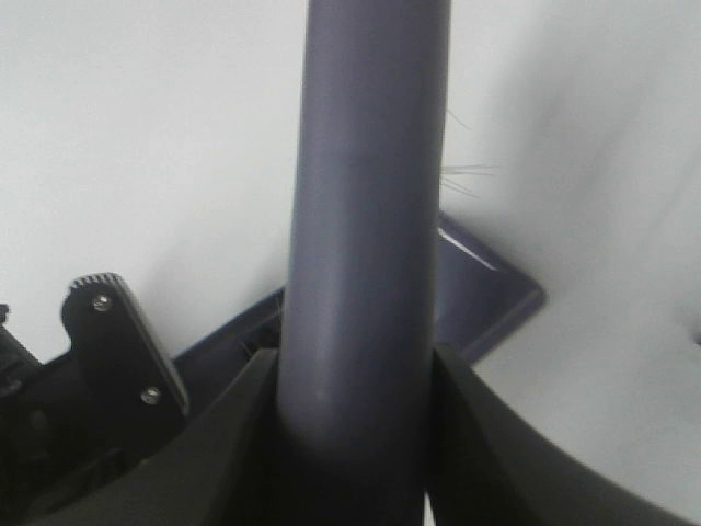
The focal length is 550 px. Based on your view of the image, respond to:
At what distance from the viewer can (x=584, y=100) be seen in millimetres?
283

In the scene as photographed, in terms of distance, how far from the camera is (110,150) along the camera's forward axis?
381mm

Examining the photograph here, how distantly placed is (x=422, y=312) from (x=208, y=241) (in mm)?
271

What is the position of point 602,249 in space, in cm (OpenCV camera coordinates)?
(12.3, 0.2, 26.8)

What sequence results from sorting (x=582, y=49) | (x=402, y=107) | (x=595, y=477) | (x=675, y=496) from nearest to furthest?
(x=595, y=477) < (x=402, y=107) < (x=675, y=496) < (x=582, y=49)

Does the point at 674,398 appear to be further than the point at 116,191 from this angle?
No

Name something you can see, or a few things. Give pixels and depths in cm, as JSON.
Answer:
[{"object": "dustpan", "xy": [486, 290], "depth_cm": 28.1}]

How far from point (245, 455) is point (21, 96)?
0.43 meters

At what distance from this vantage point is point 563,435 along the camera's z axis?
0.855ft

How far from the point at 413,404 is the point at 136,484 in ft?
0.14

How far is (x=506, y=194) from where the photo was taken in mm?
287

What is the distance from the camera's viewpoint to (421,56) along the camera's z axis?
9.3 cm

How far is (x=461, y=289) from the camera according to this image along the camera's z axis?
286mm

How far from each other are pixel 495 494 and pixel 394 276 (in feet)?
0.11

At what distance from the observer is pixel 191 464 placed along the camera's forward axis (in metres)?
0.07

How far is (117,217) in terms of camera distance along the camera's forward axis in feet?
1.21

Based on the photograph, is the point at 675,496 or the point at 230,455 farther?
the point at 675,496

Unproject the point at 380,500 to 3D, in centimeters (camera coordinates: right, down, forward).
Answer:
(0.5, 4.0, 8.6)
